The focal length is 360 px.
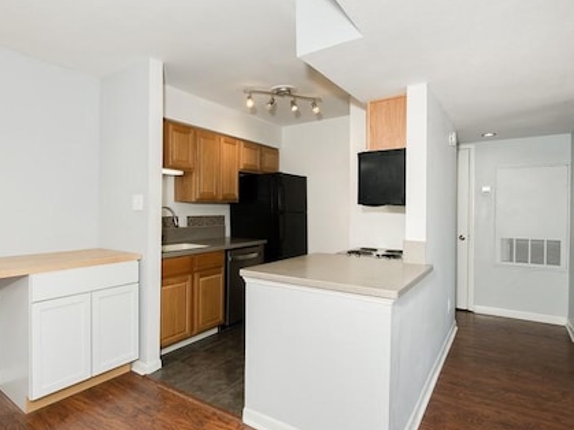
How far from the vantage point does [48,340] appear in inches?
81.8

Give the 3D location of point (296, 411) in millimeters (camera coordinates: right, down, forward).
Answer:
(33, 1073, 1985)

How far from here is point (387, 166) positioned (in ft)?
9.54

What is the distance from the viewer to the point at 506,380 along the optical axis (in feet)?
9.97

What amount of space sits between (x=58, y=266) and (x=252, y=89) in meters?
2.34

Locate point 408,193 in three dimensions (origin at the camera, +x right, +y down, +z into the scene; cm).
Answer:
(85, -16, 273)

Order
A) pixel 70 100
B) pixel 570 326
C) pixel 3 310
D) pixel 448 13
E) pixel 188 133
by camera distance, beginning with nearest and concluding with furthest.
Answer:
pixel 448 13 < pixel 3 310 < pixel 70 100 < pixel 188 133 < pixel 570 326

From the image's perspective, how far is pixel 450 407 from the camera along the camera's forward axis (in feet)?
8.40

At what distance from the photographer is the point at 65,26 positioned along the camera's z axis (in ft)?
6.81

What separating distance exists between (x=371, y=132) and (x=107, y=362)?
272cm

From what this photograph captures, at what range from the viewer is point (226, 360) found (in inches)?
118

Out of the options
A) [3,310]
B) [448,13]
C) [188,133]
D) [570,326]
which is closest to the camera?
[448,13]

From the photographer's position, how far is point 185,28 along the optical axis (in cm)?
220

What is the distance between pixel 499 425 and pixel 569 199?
3198 millimetres

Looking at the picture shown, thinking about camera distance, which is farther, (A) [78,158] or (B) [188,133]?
(B) [188,133]

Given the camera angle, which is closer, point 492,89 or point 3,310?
point 3,310

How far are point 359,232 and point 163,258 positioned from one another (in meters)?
1.84

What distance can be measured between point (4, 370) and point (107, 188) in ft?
5.03

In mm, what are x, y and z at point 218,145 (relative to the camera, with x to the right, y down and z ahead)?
(-798, -781, 3923)

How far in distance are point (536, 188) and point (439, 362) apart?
2.71 m

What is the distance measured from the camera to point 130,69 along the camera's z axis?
108 inches

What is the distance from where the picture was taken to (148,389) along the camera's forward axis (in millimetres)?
2448

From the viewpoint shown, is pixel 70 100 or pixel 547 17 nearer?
pixel 547 17
